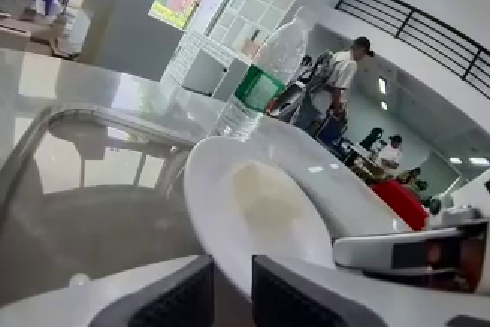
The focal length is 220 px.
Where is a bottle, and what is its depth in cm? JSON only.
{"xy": [275, 66], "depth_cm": 30.8}
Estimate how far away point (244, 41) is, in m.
3.029
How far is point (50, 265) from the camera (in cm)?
8.7
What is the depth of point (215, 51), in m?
2.816
